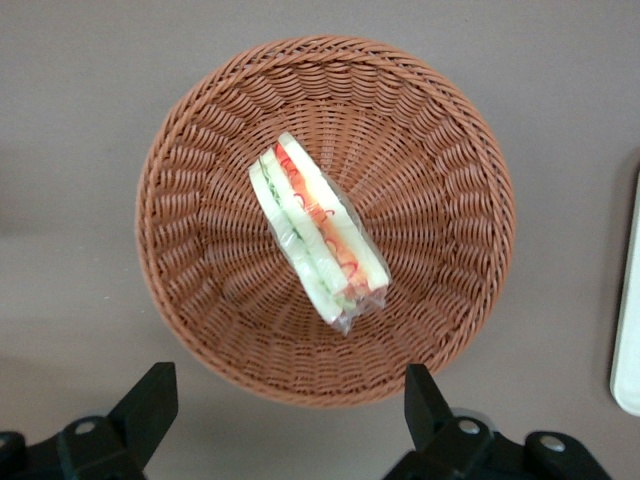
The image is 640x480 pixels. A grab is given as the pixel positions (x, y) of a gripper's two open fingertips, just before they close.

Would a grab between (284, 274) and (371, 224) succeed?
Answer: Yes

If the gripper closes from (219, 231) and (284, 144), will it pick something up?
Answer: No

